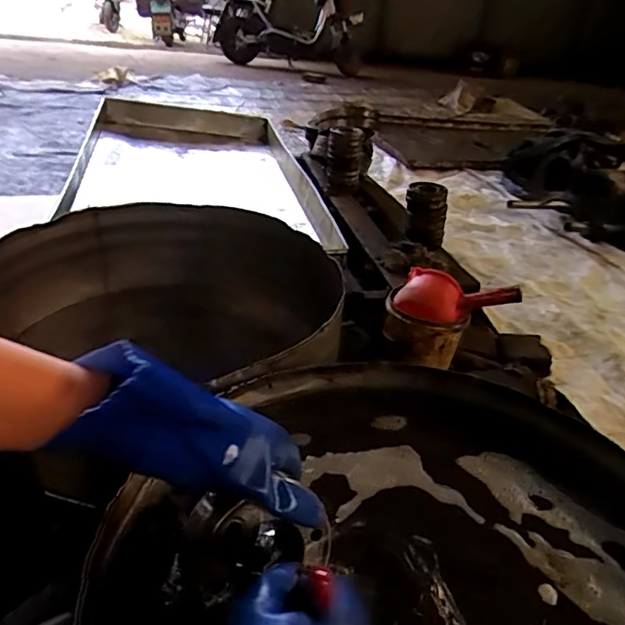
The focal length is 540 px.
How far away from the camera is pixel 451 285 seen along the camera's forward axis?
111.0 centimetres

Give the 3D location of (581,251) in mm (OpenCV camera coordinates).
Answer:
(930, -210, 1858)

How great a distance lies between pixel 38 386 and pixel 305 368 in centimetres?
36.9

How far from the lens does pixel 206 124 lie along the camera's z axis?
2.413m

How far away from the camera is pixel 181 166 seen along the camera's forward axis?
226.5cm

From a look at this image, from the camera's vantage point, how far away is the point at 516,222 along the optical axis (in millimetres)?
2055

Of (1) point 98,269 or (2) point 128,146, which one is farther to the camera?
(2) point 128,146

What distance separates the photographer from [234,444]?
406 millimetres

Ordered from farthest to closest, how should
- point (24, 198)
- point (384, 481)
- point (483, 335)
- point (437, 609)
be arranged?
point (24, 198), point (483, 335), point (384, 481), point (437, 609)

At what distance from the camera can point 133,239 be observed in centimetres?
111.5

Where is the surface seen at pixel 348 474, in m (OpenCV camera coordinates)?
(0.038, 0.174, 0.576)

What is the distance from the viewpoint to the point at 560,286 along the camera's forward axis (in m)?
1.654

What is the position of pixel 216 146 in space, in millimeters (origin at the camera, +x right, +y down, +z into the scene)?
(-408, -704, 2284)

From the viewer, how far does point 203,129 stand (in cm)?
240.5

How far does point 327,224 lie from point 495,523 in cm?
100.8

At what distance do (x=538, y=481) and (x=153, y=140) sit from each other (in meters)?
2.138

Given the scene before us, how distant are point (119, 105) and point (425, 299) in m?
1.835

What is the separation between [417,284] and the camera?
1.142 meters

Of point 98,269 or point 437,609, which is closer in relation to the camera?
point 437,609

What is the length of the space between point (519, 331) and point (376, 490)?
1014mm

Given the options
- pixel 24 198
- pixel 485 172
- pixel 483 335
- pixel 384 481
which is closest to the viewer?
pixel 384 481

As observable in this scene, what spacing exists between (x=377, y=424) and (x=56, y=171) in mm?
2185
